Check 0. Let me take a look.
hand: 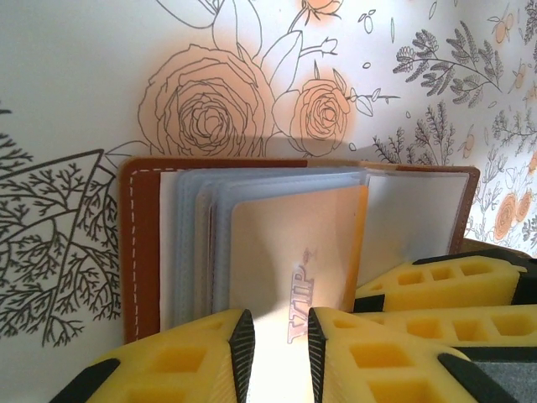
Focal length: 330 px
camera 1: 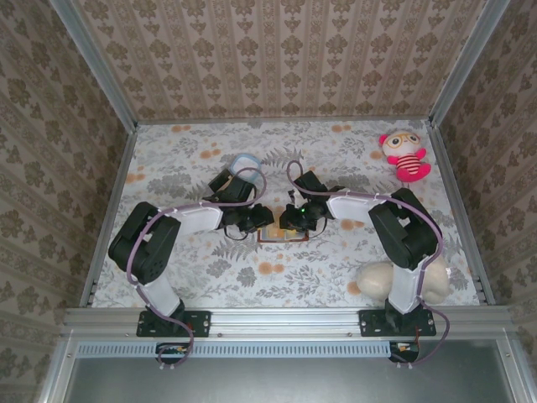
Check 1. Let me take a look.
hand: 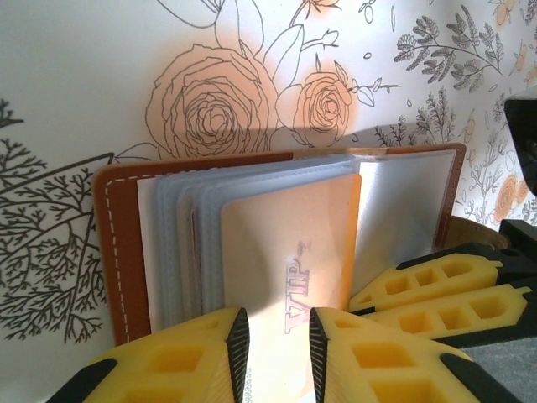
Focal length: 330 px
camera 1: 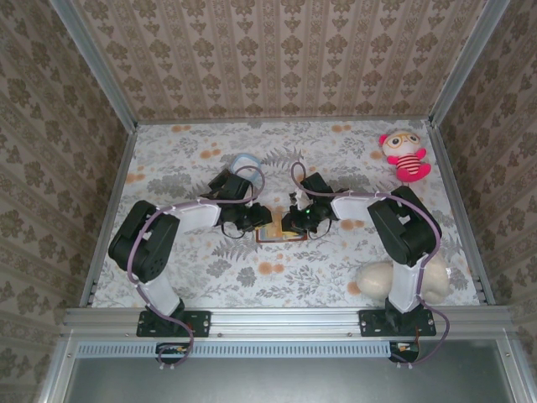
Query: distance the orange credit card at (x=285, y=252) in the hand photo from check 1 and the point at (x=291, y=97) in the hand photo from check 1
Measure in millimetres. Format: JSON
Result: {"result_mm": 48}
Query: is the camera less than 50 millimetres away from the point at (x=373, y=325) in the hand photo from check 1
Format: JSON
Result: {"result": false}
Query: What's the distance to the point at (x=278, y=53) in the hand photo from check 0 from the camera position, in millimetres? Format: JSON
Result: {"result_mm": 96}
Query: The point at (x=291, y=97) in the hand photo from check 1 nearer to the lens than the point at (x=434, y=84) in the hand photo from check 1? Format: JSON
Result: {"result": true}
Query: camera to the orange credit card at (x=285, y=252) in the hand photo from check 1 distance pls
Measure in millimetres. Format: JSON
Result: {"result_mm": 96}
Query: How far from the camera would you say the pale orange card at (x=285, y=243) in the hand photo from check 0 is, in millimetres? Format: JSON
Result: {"result_mm": 95}
